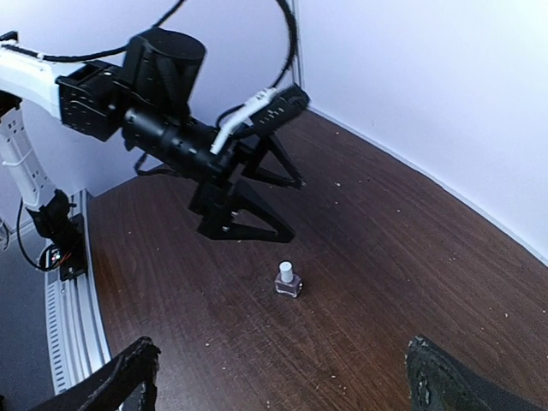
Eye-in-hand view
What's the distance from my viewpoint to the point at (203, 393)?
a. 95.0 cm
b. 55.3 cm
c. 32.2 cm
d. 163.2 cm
c
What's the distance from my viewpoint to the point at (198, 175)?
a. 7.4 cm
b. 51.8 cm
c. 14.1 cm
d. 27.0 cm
d
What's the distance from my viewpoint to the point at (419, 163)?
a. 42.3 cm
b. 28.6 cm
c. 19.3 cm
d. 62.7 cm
d
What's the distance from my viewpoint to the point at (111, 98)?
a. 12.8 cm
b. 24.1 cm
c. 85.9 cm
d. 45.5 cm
b
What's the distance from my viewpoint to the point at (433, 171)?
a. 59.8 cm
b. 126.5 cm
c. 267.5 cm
a
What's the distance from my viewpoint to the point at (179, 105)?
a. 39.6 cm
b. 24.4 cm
b
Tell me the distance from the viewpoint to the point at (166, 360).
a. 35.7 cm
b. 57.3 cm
a
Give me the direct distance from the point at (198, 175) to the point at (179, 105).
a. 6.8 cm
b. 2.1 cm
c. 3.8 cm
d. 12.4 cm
a
